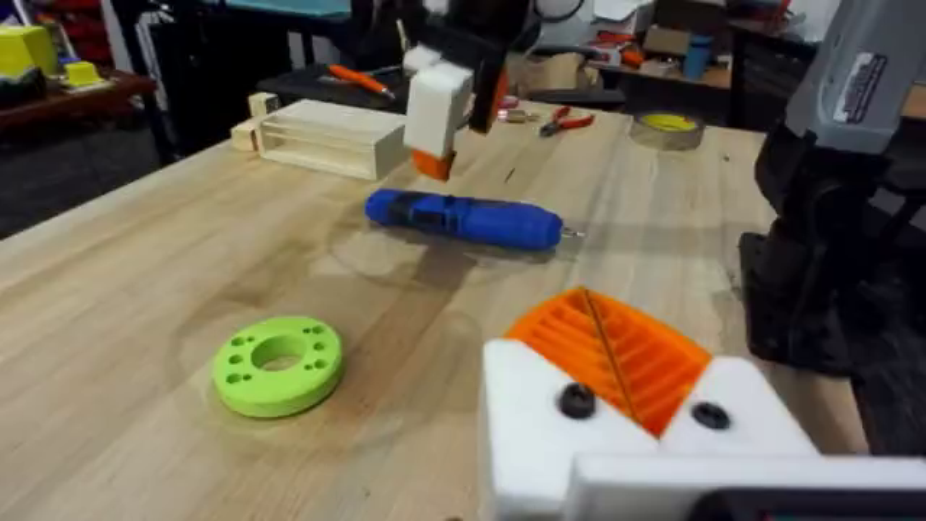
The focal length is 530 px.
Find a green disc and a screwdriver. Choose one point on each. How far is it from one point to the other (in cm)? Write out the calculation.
Green disc: at (278, 363), depth ~ 38.9 cm
Screwdriver: at (466, 217), depth ~ 52.3 cm
Offset in the image plane ~ 18.5 cm
Depth offset = 52.3 - 38.9 = 13.4 cm
Total distance = sqrt(offset in the image plane**2 + depth offset**2) = sqrt(18.5**2 + 13.4**2) = 22.8 cm
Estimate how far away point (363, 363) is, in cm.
39.6
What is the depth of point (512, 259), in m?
0.521
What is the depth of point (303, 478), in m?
0.314
